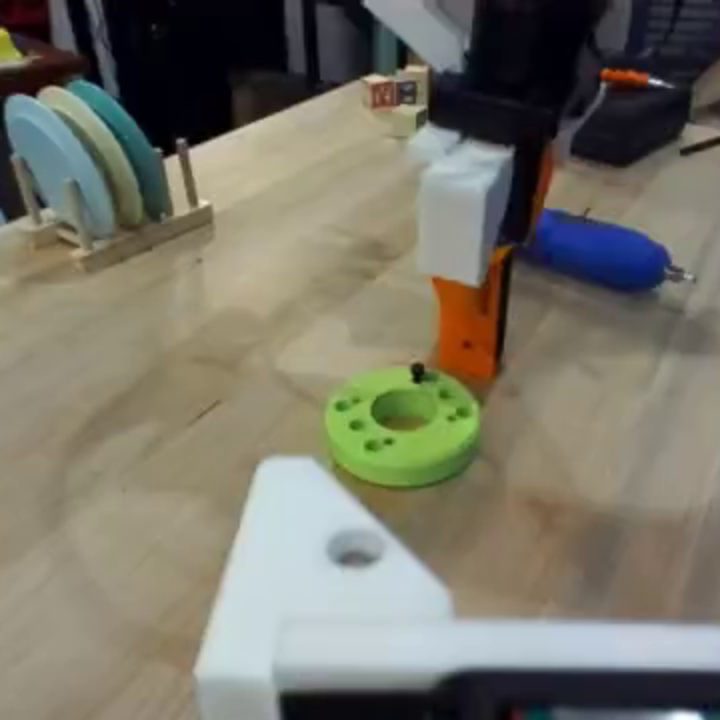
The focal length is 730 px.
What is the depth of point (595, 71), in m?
0.379
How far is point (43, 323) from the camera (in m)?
0.504
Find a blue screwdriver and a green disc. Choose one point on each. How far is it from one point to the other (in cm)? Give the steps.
Blue screwdriver: at (591, 251), depth: about 55.9 cm
Green disc: at (401, 421), depth: about 42.9 cm
Gap across the image: about 18.3 cm
Depth gap = 55.9 - 42.9 = 13.0 cm
Straight-line distance = sqrt(gap across the image^2 + depth gap^2) = sqrt(18.3^2 + 13.0^2) = 22.4 cm
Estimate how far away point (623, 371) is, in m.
0.490
